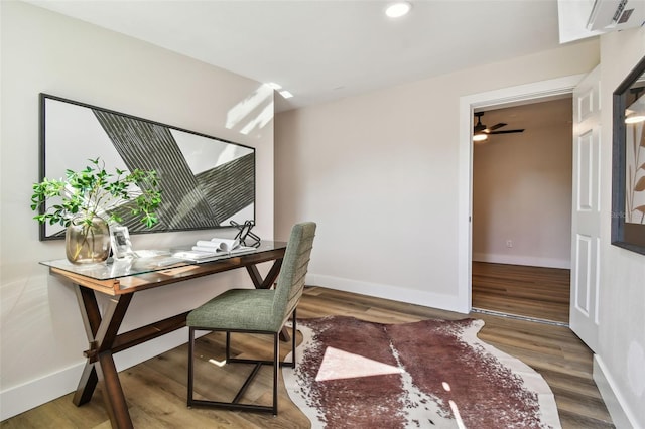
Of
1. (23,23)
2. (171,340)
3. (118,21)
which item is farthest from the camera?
(171,340)

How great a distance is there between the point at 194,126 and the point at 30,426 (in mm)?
2058

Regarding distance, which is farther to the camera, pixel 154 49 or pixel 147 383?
pixel 154 49

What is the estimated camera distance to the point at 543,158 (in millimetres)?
5102

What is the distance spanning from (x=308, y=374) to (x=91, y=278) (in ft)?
4.33

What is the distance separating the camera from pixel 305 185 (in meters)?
3.98

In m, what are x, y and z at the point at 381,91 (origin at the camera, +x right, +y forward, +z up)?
(0.67, 3.32, 1.41)

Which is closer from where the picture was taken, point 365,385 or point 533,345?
point 365,385

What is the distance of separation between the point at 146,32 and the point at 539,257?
247 inches

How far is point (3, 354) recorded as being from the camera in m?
1.53

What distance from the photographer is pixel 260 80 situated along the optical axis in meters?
2.92

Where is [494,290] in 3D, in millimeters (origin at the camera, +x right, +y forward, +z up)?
(2176, 3684, -964)

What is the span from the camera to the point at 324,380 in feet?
5.86

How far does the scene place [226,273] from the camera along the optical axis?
8.75ft

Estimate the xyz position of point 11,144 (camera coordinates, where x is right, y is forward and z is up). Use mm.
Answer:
(-1662, 1555, 374)

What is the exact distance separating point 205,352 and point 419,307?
210 centimetres

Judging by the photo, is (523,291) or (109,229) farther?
(523,291)

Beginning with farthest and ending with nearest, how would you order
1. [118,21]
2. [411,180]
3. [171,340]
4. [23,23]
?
[411,180]
[171,340]
[118,21]
[23,23]

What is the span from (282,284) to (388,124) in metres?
2.46

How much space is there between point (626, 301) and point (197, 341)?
2734 millimetres

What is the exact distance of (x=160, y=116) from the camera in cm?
217

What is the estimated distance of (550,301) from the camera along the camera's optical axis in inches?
128

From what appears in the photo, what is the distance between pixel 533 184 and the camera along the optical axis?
5203mm
